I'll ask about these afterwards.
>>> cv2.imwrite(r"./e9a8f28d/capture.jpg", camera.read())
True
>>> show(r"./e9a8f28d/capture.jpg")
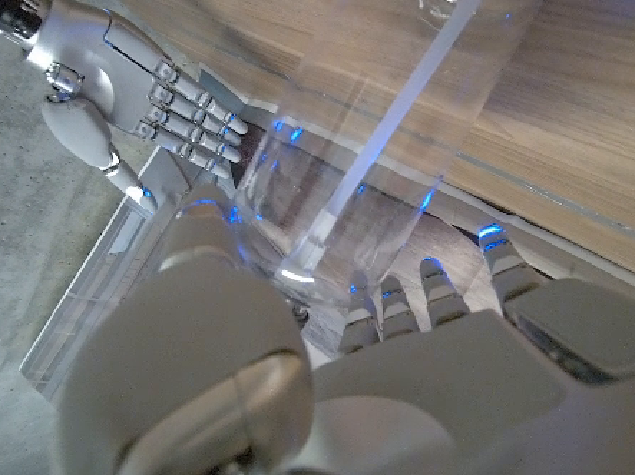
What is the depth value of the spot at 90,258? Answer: About 80.9 cm from the camera.
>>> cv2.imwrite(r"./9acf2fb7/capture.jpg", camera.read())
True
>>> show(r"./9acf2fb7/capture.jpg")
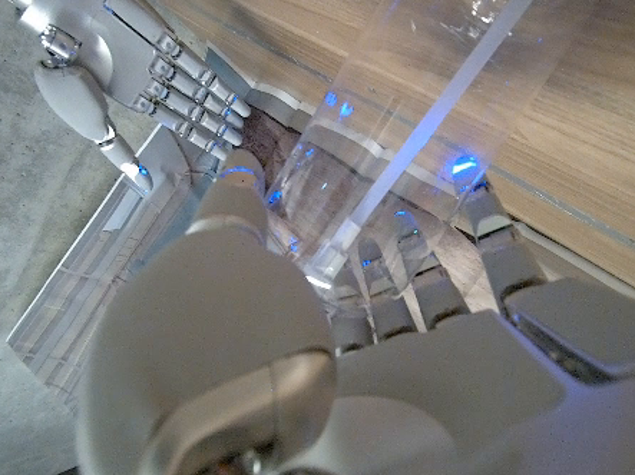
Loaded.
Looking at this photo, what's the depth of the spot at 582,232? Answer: It's about 28.5 cm away.
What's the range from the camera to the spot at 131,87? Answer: I'd estimate 34.2 cm.
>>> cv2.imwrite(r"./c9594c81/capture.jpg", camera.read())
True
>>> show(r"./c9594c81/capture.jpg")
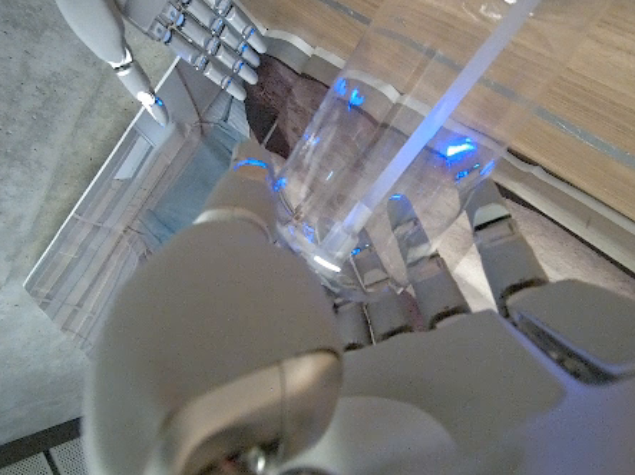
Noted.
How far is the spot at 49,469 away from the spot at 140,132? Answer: Roughly 122.1 cm in a straight line.
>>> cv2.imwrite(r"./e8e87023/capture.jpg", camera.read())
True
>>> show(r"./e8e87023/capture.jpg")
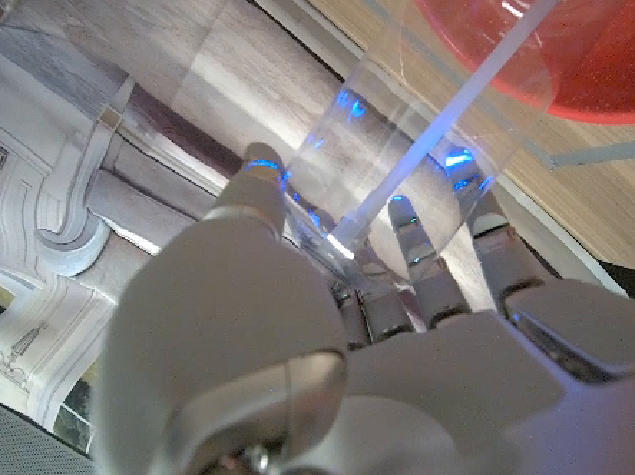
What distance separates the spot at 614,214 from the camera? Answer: That's 33.5 cm.
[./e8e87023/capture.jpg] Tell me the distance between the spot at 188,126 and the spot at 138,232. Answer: Approximately 18.3 cm.
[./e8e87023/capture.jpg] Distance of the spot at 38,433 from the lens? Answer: Maybe 123.8 cm.
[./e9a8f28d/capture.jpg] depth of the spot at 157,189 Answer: 82.8 cm or so.
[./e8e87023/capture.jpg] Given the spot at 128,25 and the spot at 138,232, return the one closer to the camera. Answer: The closer one is the spot at 128,25.
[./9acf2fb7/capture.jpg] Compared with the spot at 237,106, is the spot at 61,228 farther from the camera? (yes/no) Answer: yes
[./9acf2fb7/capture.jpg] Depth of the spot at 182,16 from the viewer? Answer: That's 73.1 cm.
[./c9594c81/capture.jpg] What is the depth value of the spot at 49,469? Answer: Maybe 120.3 cm.
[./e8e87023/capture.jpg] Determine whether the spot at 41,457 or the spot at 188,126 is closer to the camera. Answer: The spot at 188,126, I think.
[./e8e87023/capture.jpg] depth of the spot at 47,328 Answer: It's 63.9 cm away.
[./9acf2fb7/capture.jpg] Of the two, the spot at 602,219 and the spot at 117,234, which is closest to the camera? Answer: Going with the spot at 602,219.
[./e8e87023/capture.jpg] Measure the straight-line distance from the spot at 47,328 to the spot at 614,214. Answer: roughly 91.6 cm
